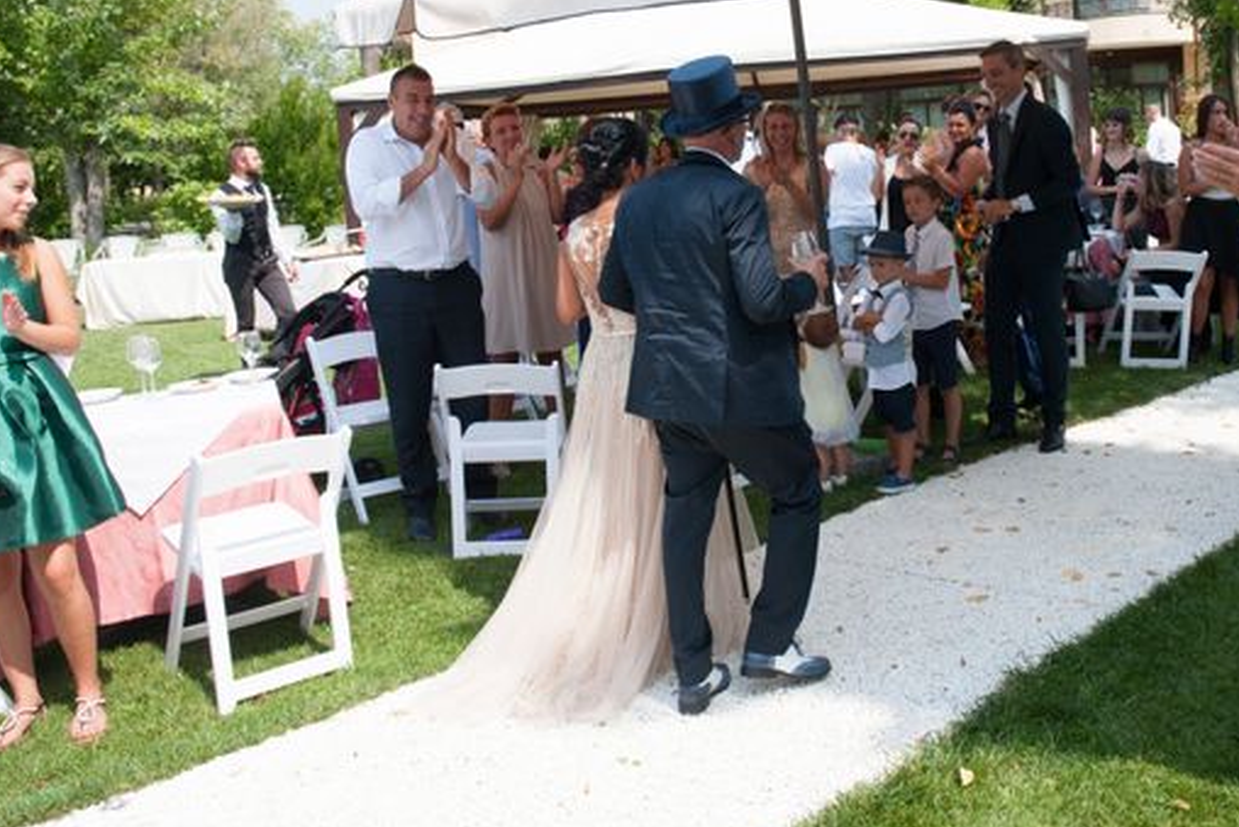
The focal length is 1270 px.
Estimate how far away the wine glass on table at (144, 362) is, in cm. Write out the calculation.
Endpoints: (144, 333), (144, 391)
Actual span ≈ 23.9 cm
Apparent span = 391 - 333 = 58 px
Distance from the camera = focal length * actual span / apparent span = 1270 * 23.9 / 58 = 523.3 cm
